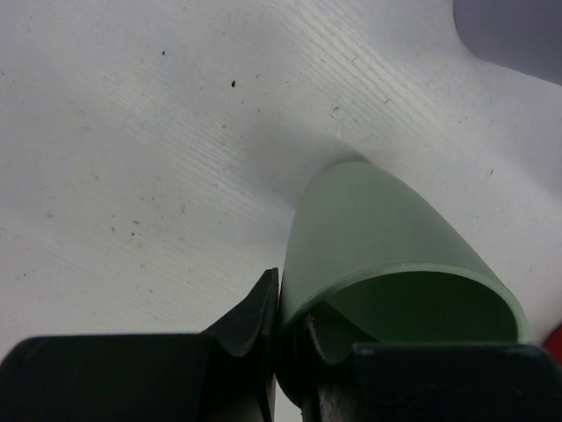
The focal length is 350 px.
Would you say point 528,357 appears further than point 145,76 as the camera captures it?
No

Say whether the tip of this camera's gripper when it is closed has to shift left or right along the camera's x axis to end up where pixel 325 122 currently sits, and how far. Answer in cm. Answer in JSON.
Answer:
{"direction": "right", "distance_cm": 2.1}

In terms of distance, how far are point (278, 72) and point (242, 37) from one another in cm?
2.3

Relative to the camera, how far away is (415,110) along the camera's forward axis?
0.18 metres

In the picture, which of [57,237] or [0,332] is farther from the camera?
[57,237]

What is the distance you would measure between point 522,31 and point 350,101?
0.08 metres

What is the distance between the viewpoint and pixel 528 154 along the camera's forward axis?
0.20 m

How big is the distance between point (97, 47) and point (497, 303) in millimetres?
197

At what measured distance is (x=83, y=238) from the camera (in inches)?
8.32

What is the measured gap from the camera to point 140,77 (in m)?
0.17

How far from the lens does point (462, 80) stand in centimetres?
17.9

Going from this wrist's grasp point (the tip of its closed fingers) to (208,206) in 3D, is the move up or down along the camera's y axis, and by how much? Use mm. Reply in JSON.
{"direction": "up", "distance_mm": 24}

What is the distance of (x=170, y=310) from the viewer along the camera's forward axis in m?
0.24

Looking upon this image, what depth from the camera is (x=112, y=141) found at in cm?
18.4

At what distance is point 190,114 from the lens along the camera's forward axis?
18.0 centimetres

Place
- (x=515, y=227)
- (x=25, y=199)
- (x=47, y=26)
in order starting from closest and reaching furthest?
1. (x=47, y=26)
2. (x=25, y=199)
3. (x=515, y=227)

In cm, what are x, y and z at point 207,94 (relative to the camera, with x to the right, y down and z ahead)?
(-4.1, -6.2, 17.5)

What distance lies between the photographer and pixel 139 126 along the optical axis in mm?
181

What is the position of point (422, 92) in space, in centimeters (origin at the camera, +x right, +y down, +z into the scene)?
(7.1, -6.5, 18.1)

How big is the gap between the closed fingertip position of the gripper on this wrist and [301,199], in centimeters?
5.4

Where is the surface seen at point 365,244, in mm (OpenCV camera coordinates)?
(23, 8, 102)

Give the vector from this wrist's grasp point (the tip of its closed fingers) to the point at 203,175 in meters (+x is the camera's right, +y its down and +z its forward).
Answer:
(-0.047, -0.041, 0.047)

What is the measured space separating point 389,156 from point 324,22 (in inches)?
3.07

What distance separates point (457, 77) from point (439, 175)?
0.05 metres

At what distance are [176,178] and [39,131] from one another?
7.3cm

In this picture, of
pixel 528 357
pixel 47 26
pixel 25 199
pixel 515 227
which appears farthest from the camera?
pixel 515 227
